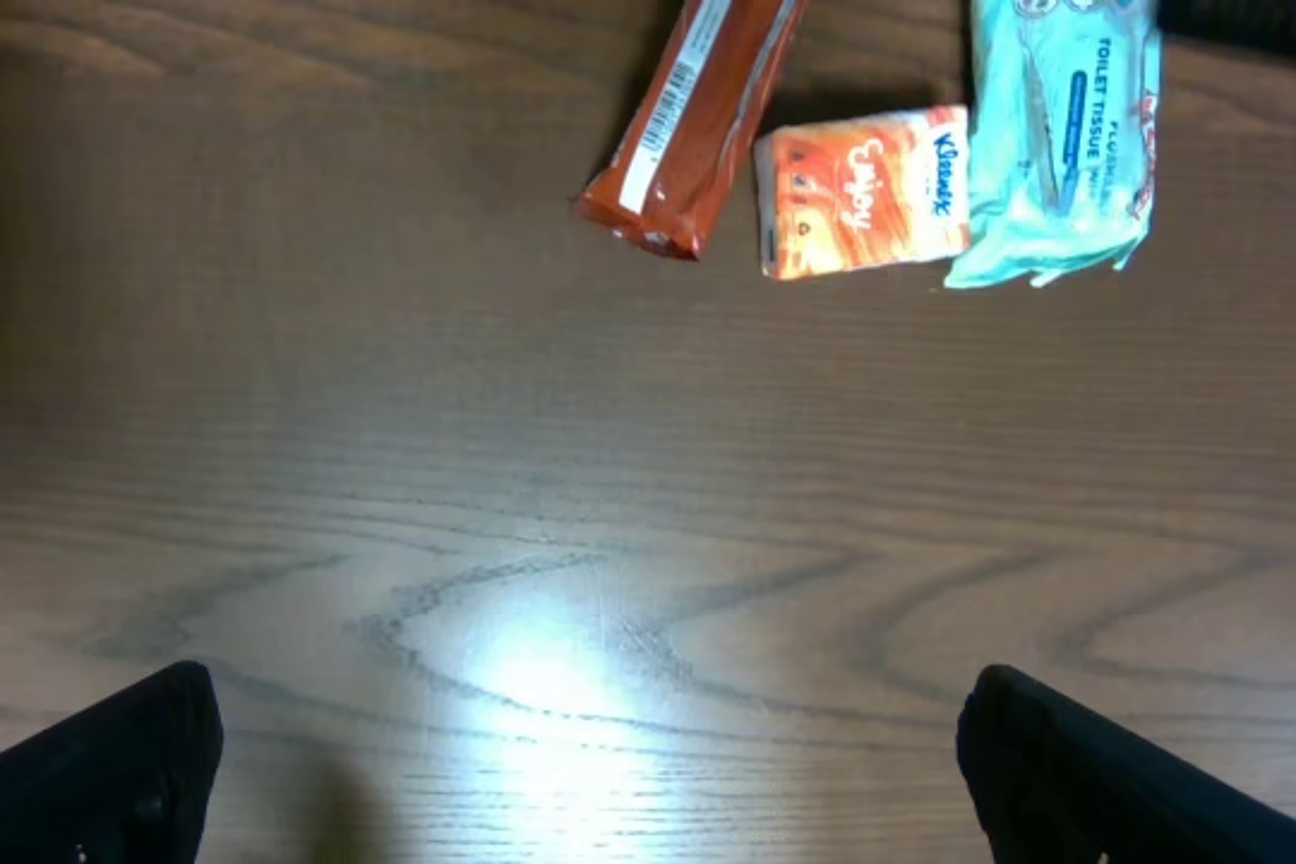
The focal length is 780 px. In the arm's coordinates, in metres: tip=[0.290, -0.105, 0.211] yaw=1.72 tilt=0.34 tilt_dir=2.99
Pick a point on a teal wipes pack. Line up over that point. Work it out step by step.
Teal wipes pack: at (1069, 51)
Going straight down, the gripper lands at: (528, 442)
Gap right in the image ≈ 0.182 m
Gap up in the image ≈ 0.142 m
Image right, in the arm's axes = (cos(yaw), sin(yaw)) = (cos(1.72), sin(1.72)) = (-0.149, 0.989)
Image up, in the arm's axes = (-sin(yaw), cos(yaw)) = (-0.989, -0.149)
Move = gap right × image right + gap up × image up = 0.182 × (-0.149, 0.989) + 0.142 × (-0.989, -0.149) = (-0.168, 0.159) m
New position = tip + move = (0.290, -0.105) + (-0.168, 0.159) = (0.122, 0.054) m
Length of the move = √((-0.168)² + 0.159²) = 0.231 m
Lined up to begin with (within 0.02 m)? 0.231 ≥ 0.02, so no
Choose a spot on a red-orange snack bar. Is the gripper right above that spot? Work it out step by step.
Red-orange snack bar: at (658, 190)
Going straight down, the gripper lands at: (528, 442)
Gap right in the image ≈ 0.047 m
Gap up in the image ≈ 0.096 m
Image right, in the arm's axes = (cos(yaw), sin(yaw)) = (cos(1.72), sin(1.72)) = (-0.149, 0.989)
Image up, in the arm's axes = (-sin(yaw), cos(yaw)) = (-0.989, -0.149)
Move = gap right × image right + gap up × image up = 0.047 × (-0.149, 0.989) + 0.096 × (-0.989, -0.149) = (-0.102, 0.032) m
New position = tip + move = (0.290, -0.105) + (-0.102, 0.032) = (0.188, -0.073) m
Length of the move = √((-0.102)² + 0.032²) = 0.107 m
Lined up (within 0.02 m)? 0.107 ≥ 0.02, so no
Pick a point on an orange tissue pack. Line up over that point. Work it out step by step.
Orange tissue pack: at (860, 178)
Going straight down, the gripper lands at: (528, 442)
Gap right in the image ≈ 0.117 m
Gap up in the image ≈ 0.101 m
Image right, in the arm's axes = (cos(yaw), sin(yaw)) = (cos(1.72), sin(1.72)) = (-0.149, 0.989)
Image up, in the arm's axes = (-sin(yaw), cos(yaw)) = (-0.989, -0.149)
Move = gap right × image right + gap up × image up = 0.117 × (-0.149, 0.989) + 0.101 × (-0.989, -0.149) = (-0.117, 0.101) m
New position = tip + move = (0.290, -0.105) + (-0.117, 0.101) = (0.173, -0.004) m
Length of the move = √((-0.117)² + 0.101²) = 0.155 m
Lined up to begin with (within 0.02 m)? 0.155 ≥ 0.02, so no
